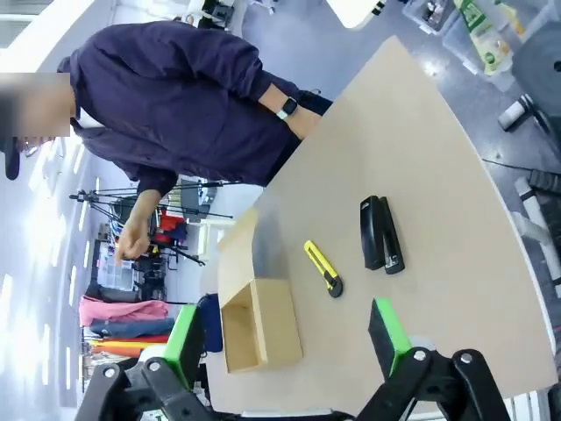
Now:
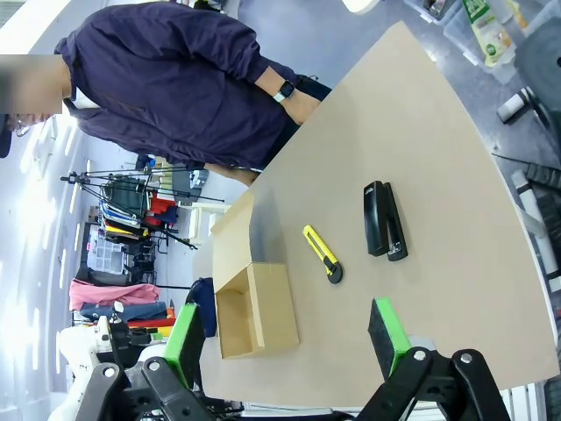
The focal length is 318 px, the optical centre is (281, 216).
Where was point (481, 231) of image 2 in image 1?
[475, 241]
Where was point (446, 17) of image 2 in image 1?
[445, 27]
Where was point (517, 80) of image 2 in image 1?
[516, 87]
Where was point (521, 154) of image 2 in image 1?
[523, 161]
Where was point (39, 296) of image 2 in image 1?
[49, 312]
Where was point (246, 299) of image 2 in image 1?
[250, 314]
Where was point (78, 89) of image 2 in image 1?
[82, 109]
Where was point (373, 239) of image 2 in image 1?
[370, 253]
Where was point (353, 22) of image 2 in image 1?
[353, 36]
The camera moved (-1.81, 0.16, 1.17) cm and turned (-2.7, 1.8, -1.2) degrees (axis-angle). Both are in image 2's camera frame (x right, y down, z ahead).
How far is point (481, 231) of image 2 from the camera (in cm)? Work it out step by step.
In image 1: (475, 241)
Lens distortion: too large to triangulate
Depth by eye ~ 33.6 cm
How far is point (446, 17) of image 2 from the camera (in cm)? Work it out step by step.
In image 1: (445, 27)
Lens distortion: too large to triangulate
Depth by eye ~ 113.6 cm
